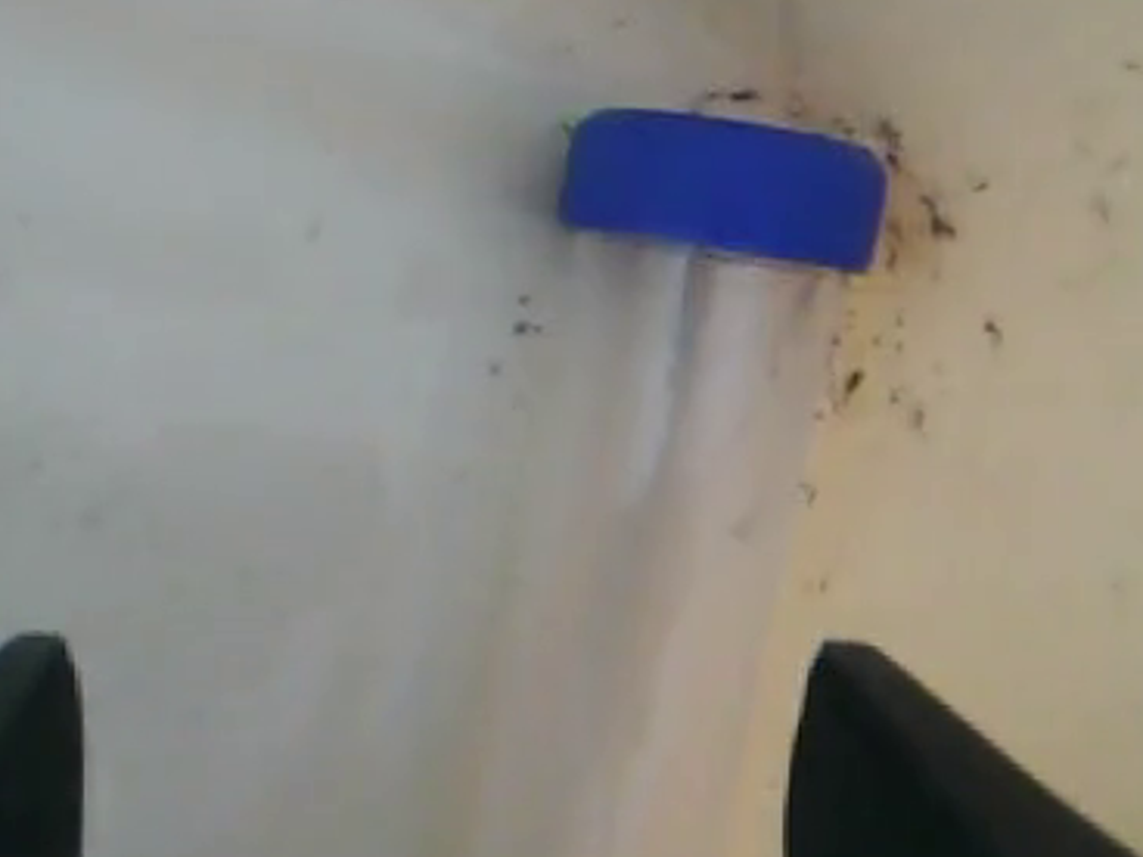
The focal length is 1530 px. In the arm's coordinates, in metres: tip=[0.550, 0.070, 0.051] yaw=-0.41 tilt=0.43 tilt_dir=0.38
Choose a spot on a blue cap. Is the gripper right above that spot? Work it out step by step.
Blue cap: at (750, 166)
Going straight down, the gripper lands at: (314, 614)
Gap right in the image ≈ 0.037 m
Gap up in the image ≈ 0.049 m
Image right, in the arm's axes = (cos(yaw), sin(yaw)) = (cos(-0.41), sin(-0.41)) = (0.917, -0.399)
Image up, in the arm's axes = (-sin(yaw), cos(yaw)) = (0.399, 0.917)
Move = gap right × image right + gap up × image up = 0.037 × (0.917, -0.399) + 0.049 × (0.399, 0.917) = (0.053, 0.030) m
Target = tip + move = (0.550, 0.070) + (0.053, 0.030) = (0.603, 0.100) m
Length of the move = √(0.053² + 0.030²) = 0.061 m
Lined up (within 0.02 m)? 0.061 ≥ 0.02, so no
